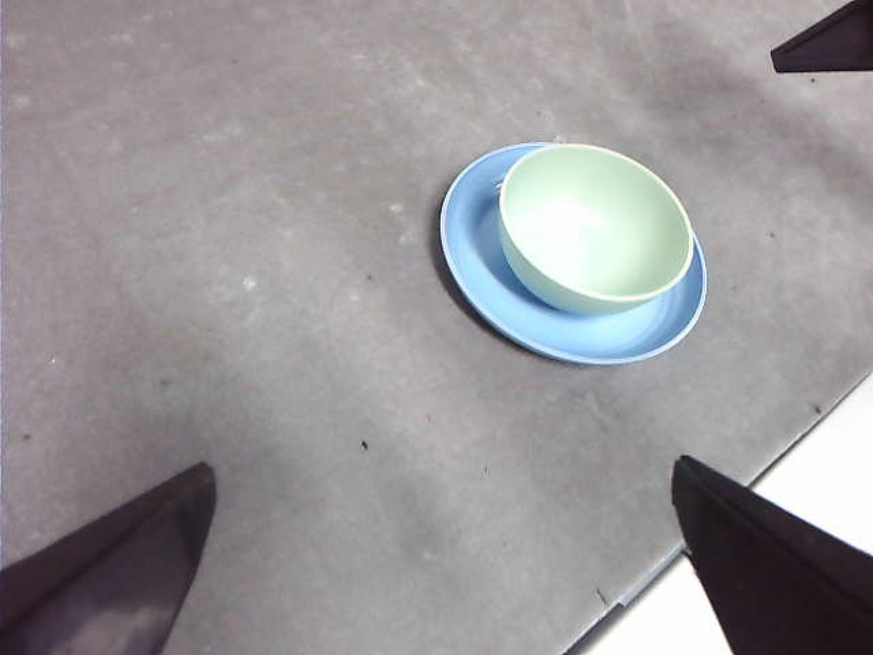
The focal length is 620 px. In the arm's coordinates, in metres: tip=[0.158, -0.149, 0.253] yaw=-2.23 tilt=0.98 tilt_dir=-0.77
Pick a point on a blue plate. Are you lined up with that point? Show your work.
Blue plate: pixel (634, 335)
Where the gripper would land if lowered straight down: below the picture
Error right in the picture: about 0.168 m
Error up in the picture: about 0.201 m
Picture right, in the arm's axes = (cos(yaw), sin(yaw)) = (cos(-2.23), sin(-2.23)) = (-0.612, -0.790)
Picture up, in the arm's axes = (-sin(yaw), cos(yaw)) = (0.790, -0.612)
Move = error right * picture right + error up * picture up = 0.168 * (-0.612, -0.790) + 0.201 * (0.790, -0.612) = (0.056, -0.256) m
New position = tip + move = (0.158, -0.149) + (0.056, -0.256) = (0.214, -0.405) m
Length of the move = sqrt(0.056^2 + (-0.256)^2) = 0.262 m
Lined up (within 0.02 m)? 0.262 >= 0.02, so no
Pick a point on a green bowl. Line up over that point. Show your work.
Green bowl: pixel (595, 232)
Where the gripper would land if lowered straight down: below the picture
Error right in the picture: about 0.151 m
Error up in the picture: about 0.293 m
Picture right, in the arm's axes = (cos(yaw), sin(yaw)) = (cos(-2.23), sin(-2.23)) = (-0.612, -0.790)
Picture up, in the arm's axes = (-sin(yaw), cos(yaw)) = (0.790, -0.612)
Move = error right * picture right + error up * picture up = 0.151 * (-0.612, -0.790) + 0.293 * (0.790, -0.612) = (0.139, -0.299) m
New position = tip + move = (0.158, -0.149) + (0.139, -0.299) = (0.297, -0.448) m
Length of the move = sqrt(0.139^2 + (-0.299)^2) = 0.330 m
Already lined up (within 0.02 m)? 0.330 >= 0.02, so no
